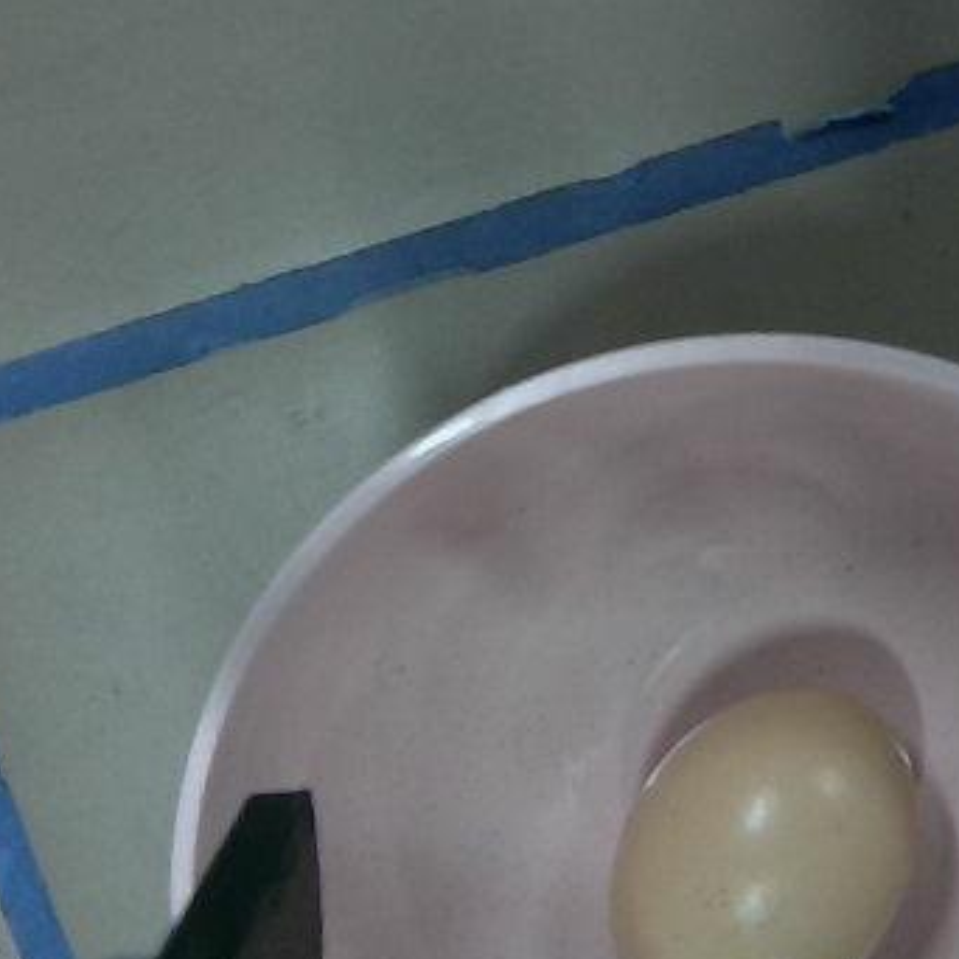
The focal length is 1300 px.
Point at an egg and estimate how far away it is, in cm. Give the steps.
Position in the image: (766, 848)
Endpoints: (618, 856), (912, 856)
Apparent span = 912 − 618 = 294 px
Real span ≈ 4.7 cm
Distance = focal length × real span / apparent span = 1300 × 4.7 / 294 = 20.8 cm
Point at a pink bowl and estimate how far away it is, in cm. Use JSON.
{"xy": [665, 531], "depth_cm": 21.9}
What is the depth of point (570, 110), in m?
0.218
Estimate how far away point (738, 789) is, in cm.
19.9
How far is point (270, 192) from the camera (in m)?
0.223
